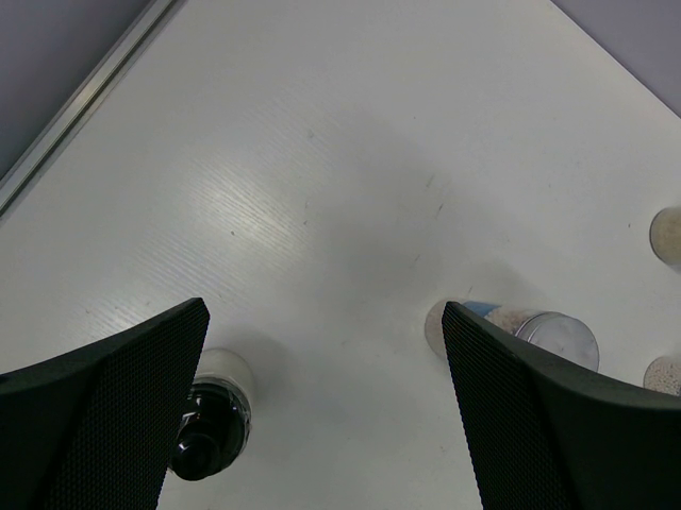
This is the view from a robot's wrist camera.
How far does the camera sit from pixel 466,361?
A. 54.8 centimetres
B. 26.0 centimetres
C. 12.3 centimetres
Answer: C. 12.3 centimetres
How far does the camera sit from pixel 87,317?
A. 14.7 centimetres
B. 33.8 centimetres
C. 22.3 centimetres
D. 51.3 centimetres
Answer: B. 33.8 centimetres
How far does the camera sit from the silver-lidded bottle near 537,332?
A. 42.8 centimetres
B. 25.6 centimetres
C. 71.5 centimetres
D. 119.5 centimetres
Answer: B. 25.6 centimetres
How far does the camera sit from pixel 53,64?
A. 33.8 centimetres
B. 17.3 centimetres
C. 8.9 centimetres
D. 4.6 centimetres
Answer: A. 33.8 centimetres
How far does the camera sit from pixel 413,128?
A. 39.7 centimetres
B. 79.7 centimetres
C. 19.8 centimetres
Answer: A. 39.7 centimetres
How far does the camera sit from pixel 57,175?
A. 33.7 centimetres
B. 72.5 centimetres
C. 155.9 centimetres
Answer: A. 33.7 centimetres
